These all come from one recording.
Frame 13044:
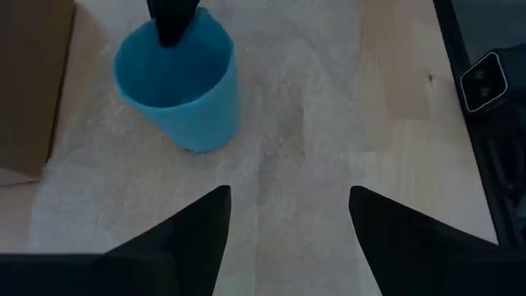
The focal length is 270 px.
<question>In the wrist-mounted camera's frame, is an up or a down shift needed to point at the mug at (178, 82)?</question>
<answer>up</answer>
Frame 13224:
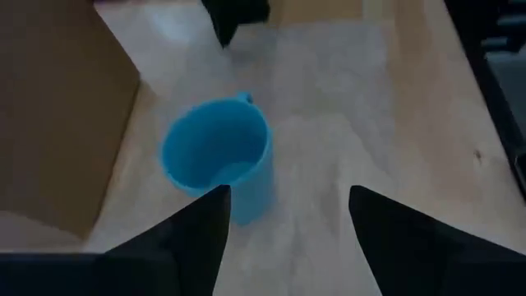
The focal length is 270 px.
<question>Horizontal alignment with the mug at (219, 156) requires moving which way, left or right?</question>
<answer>left</answer>
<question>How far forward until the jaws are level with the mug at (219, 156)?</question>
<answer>approx. 0.164 m</answer>
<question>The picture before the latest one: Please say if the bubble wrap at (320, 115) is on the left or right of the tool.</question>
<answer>right</answer>
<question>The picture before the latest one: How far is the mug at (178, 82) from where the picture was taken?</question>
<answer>approx. 0.254 m</answer>
